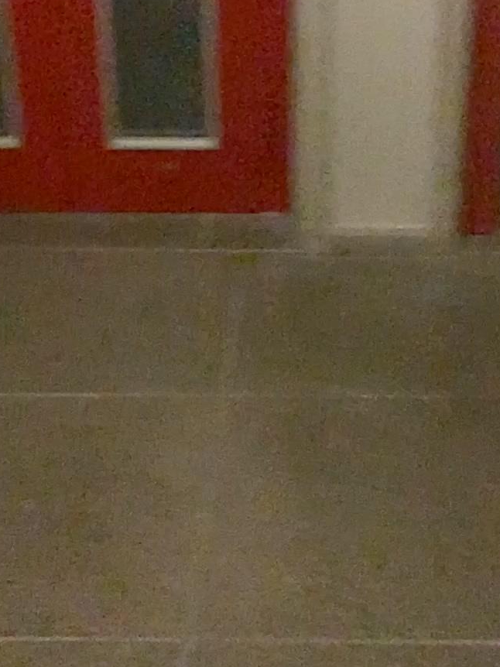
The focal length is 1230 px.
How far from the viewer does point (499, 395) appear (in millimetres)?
2535

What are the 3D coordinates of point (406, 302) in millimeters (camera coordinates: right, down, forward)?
(367, -72, 2886)

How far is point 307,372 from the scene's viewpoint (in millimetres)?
2636

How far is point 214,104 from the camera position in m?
3.25

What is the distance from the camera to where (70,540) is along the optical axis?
7.11 feet

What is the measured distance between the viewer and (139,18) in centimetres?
315

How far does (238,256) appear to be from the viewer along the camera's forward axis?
3.10m

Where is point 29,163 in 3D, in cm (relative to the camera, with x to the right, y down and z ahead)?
(-60, -46, 333)

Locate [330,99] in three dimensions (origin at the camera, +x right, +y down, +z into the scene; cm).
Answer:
(20, -57, 296)

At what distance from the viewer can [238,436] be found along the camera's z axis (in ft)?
8.00

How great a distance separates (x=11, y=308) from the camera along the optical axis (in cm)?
289

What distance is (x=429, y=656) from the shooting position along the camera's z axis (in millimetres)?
1910
